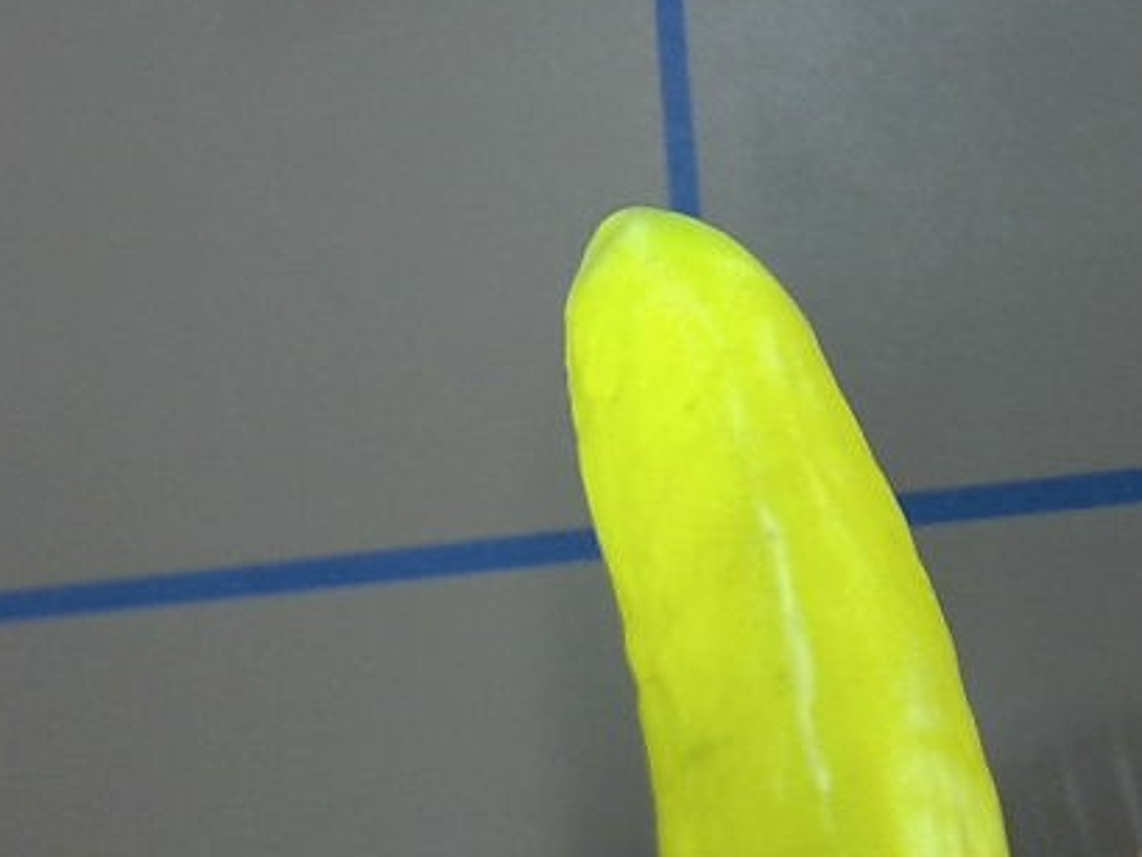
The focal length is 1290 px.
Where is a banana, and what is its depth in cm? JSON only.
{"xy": [819, 774], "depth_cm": 12.3}
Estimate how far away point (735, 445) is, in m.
0.14
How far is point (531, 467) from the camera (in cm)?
40.9
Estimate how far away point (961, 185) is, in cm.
41.0
